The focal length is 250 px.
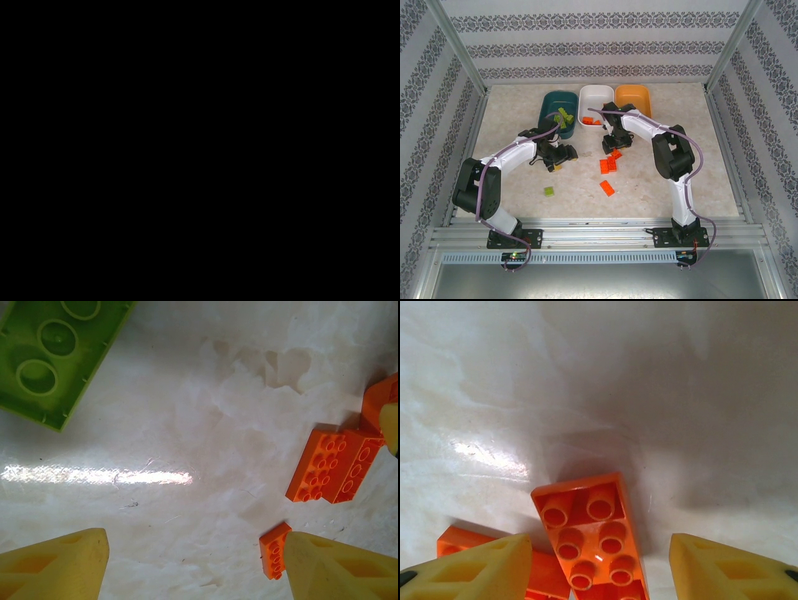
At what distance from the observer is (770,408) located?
86 mm

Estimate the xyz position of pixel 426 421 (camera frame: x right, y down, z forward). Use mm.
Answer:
(-69, -13, 97)

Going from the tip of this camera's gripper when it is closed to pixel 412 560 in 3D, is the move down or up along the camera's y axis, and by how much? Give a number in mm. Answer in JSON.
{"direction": "down", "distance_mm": 23}

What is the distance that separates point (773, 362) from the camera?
80 mm

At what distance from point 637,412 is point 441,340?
0.073 m

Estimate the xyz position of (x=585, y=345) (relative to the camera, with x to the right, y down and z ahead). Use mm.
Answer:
(-5, -36, 82)

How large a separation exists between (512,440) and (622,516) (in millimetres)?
52

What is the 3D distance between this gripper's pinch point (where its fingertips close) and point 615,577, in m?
0.015

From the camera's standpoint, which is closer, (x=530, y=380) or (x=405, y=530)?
(x=530, y=380)

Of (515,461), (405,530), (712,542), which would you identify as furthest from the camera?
(405,530)

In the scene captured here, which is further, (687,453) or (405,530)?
(405,530)

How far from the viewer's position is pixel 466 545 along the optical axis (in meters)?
0.113

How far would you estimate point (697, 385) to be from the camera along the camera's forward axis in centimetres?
8.5

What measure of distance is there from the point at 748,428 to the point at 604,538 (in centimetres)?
6.6

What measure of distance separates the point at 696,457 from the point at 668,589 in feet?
0.248

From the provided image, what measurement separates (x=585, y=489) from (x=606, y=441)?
20 millimetres

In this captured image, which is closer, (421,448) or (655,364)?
(655,364)

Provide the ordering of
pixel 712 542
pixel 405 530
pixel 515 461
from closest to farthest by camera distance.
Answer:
pixel 712 542, pixel 515 461, pixel 405 530

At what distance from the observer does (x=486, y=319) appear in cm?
8.1

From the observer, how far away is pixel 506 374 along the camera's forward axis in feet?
0.287

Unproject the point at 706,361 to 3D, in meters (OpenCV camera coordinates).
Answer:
(0.036, -0.031, 0.081)

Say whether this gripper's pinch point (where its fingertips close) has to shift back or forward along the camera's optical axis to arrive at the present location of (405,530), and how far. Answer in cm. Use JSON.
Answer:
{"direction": "forward", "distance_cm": 2.9}

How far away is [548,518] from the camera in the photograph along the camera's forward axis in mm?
87

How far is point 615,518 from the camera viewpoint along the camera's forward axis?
0.086 metres

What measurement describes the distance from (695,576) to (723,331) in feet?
0.249

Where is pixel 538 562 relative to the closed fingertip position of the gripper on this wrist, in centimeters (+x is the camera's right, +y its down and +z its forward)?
(-2.8, 1.5, 1.9)

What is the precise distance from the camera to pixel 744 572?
7.1cm
